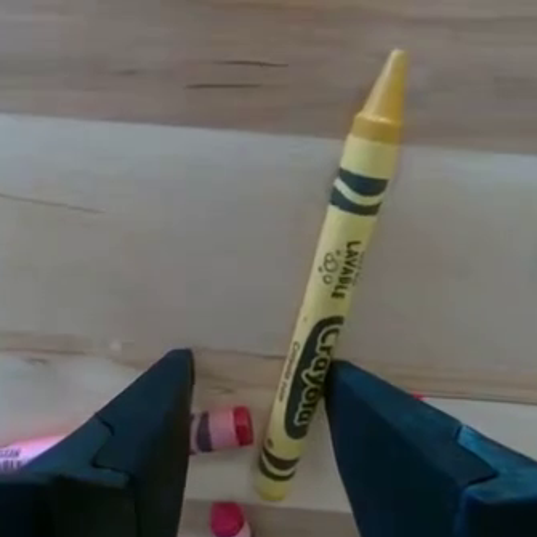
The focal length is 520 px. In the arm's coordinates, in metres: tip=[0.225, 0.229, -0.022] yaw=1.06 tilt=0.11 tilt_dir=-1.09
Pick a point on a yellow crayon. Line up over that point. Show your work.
Yellow crayon: at (331, 297)
Where the gripper would land: (271, 377)
Offset right in the image ≈ 0.009 m
Offset up in the image ≈ 0.025 m
Image right, in the arm's axes = (cos(yaw), sin(yaw)) = (cos(1.06), sin(1.06)) = (0.489, 0.872)
Image up, in the arm's axes = (-sin(yaw), cos(yaw)) = (-0.872, 0.489)
Move = offset right × image right + offset up × image up = 0.009 × (0.489, 0.872) + 0.025 × (-0.872, 0.489) = (-0.017, 0.020) m
Target = tip + move = (0.225, 0.229) + (-0.017, 0.020) = (0.208, 0.249) m
Length of the move = √((-0.017)² + 0.020²) = 0.026 m
Lined up to begin with (within 0.02 m)? 0.026 ≥ 0.02, so no
